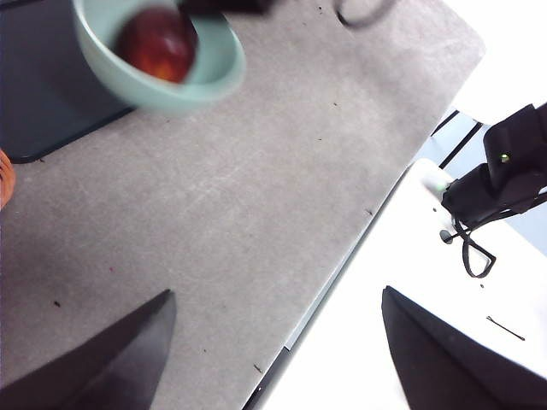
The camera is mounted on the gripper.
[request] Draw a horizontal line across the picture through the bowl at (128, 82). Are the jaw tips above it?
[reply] no
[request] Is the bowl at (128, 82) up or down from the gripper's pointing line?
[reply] up
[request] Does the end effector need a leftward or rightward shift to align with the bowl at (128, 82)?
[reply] left
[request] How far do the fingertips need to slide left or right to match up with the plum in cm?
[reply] left by 9.0
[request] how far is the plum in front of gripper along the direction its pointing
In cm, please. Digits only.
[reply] 20.3
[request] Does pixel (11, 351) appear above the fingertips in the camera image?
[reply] no
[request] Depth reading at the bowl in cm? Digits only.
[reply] 27.1
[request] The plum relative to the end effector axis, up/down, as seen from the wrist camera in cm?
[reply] up by 8.1
